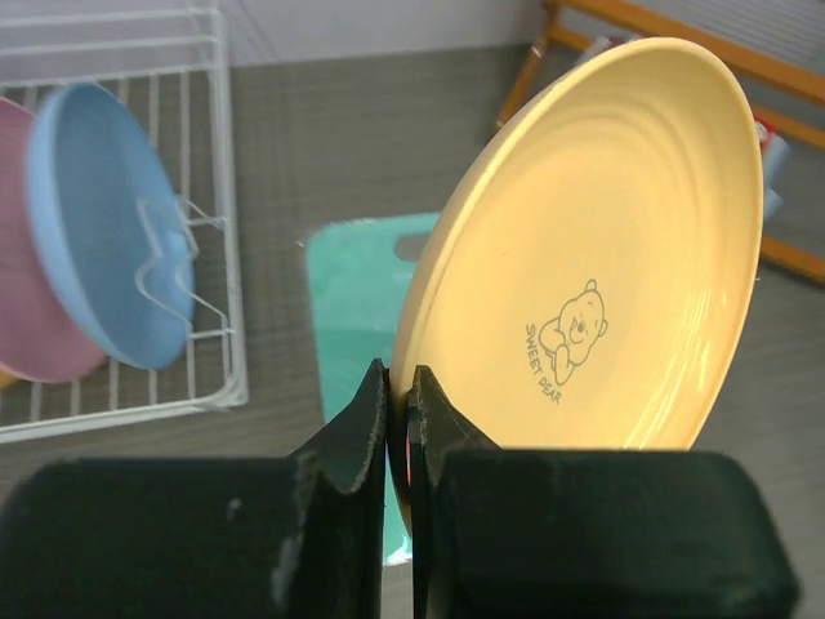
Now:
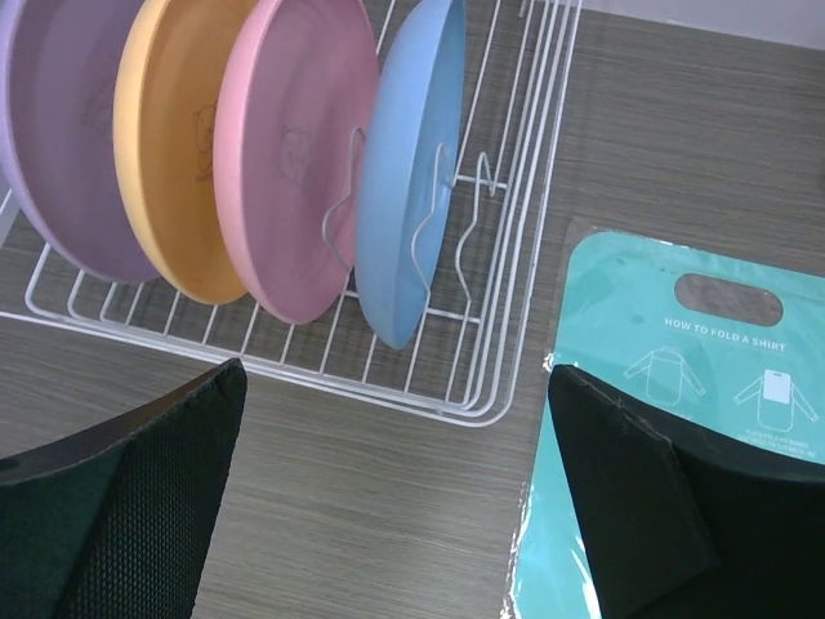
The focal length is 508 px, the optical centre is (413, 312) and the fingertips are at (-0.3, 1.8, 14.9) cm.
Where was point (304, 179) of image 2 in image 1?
[30, 264]
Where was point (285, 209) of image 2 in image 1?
[15, 290]
